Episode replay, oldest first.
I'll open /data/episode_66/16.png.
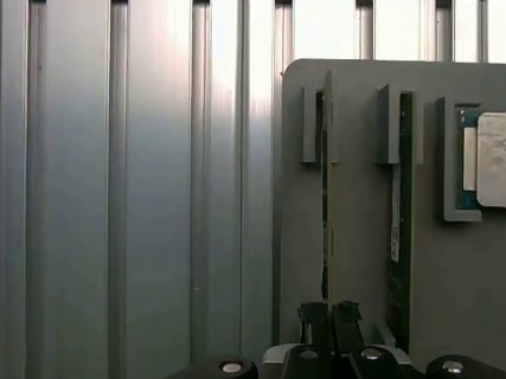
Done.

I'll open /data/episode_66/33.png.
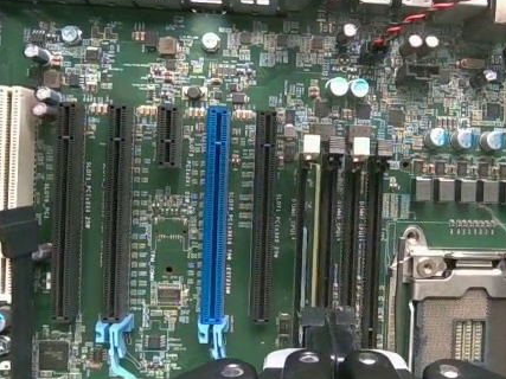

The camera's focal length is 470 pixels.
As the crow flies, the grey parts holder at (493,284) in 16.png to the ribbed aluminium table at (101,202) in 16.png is 192 millimeters.
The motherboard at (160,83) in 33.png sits 204 millimeters from the camera.
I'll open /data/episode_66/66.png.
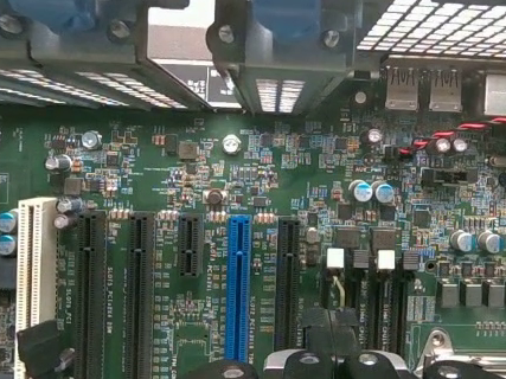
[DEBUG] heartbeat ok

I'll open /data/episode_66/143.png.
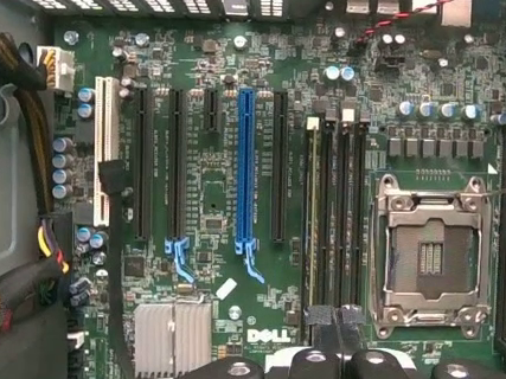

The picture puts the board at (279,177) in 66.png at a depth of 201 millimeters.
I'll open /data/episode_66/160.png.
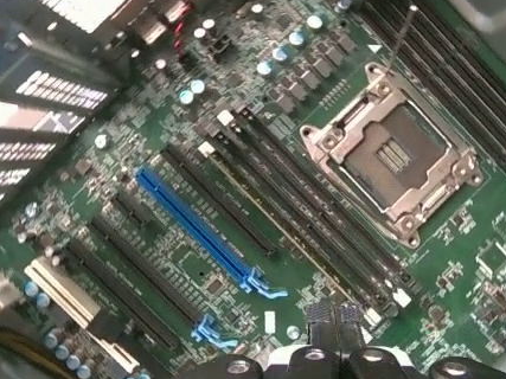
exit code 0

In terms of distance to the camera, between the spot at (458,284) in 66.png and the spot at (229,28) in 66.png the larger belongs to the spot at (458,284) in 66.png.
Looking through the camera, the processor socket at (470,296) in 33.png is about 206 millimeters away.
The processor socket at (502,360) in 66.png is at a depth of 198 millimeters.
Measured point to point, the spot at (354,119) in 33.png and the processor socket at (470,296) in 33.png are 96 millimeters apart.
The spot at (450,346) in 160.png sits 292 millimeters from the camera.
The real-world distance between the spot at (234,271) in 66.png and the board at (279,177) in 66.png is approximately 43 millimeters.
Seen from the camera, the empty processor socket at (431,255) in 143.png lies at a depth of 286 millimeters.
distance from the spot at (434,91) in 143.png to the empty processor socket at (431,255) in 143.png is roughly 103 millimeters
